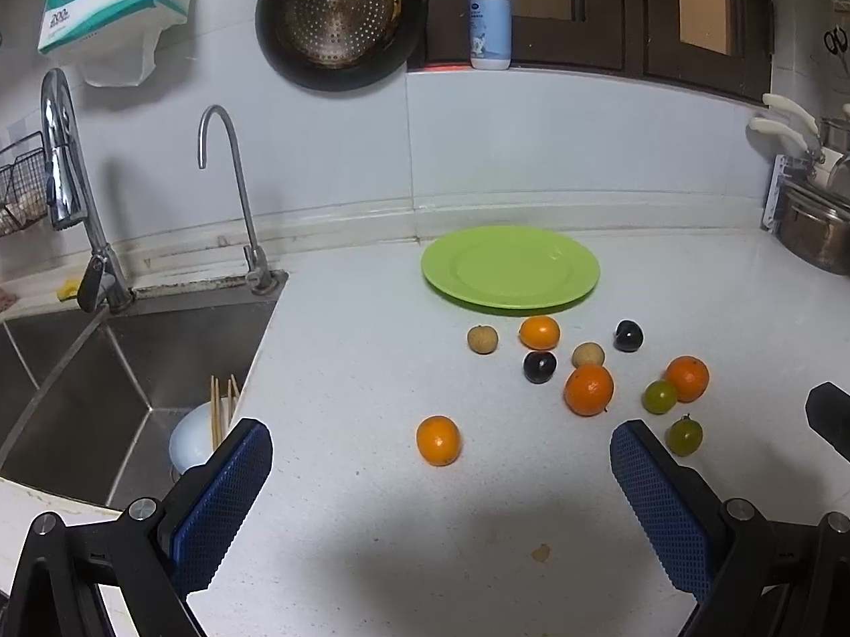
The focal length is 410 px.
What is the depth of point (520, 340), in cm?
38.8
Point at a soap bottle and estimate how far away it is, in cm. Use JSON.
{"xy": [488, 1], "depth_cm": 44.3}
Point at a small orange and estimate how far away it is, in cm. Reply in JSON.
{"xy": [588, 387], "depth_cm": 28.7}
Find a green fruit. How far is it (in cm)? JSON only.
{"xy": [685, 432], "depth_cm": 25.0}
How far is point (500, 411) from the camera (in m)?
0.31
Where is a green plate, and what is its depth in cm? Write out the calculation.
Position in the image: (488, 266)
Edge pixels: (421, 260), (599, 274)
Size in pixels = √((599 - 421)² + (274 - 260)²) = 179 px
Physical size ≈ 21.5 cm
Depth = focal length × physical size / size in pixels = 410 × 21.5 / 179 = 49.2 cm
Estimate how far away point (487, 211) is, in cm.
59.6
